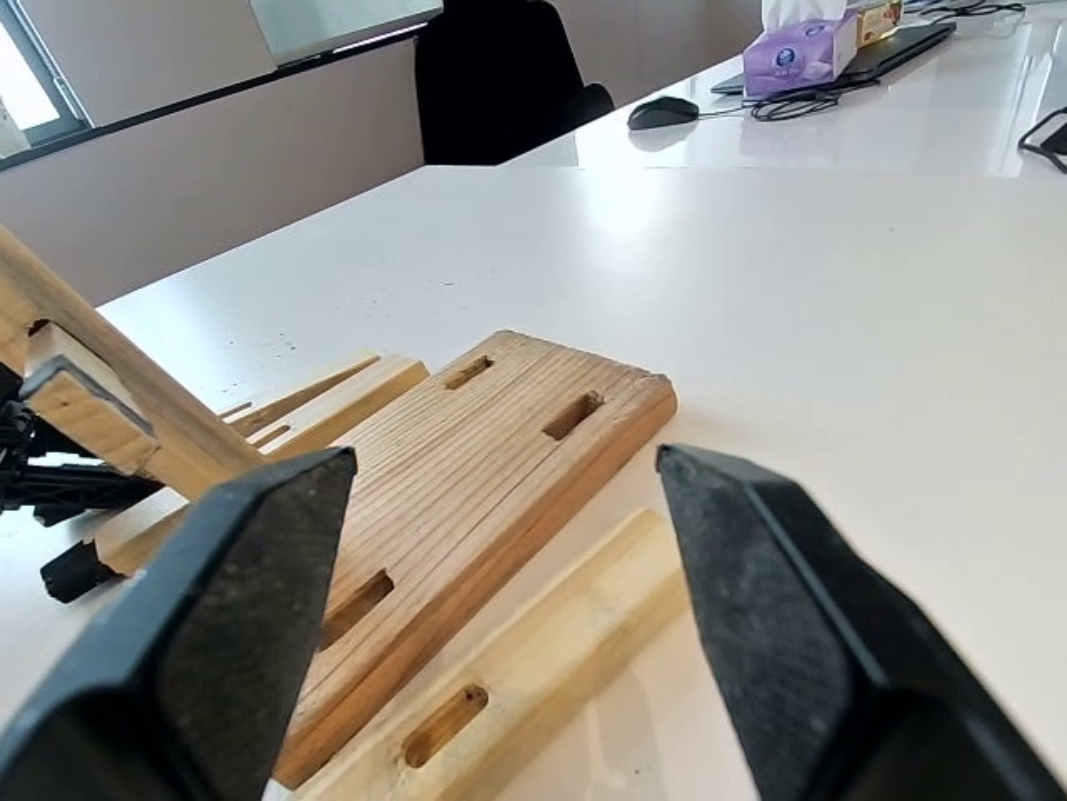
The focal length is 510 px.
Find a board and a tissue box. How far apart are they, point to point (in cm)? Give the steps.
Board: pixel (484, 459), depth ≈ 22.9 cm
Tissue box: pixel (806, 54), depth ≈ 65.1 cm
Offset across the image ≈ 62.6 cm
Depth offset = 65.1 - 22.9 = 42.2 cm
Distance = sqrt(offset across the image^2 + depth offset^2) = sqrt(62.6^2 + 42.2^2) = 75.5 cm
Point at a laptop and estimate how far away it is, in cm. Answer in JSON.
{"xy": [906, 42], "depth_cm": 71.3}
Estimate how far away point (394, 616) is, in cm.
17.6
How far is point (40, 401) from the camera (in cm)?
13.1
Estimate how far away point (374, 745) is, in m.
0.145
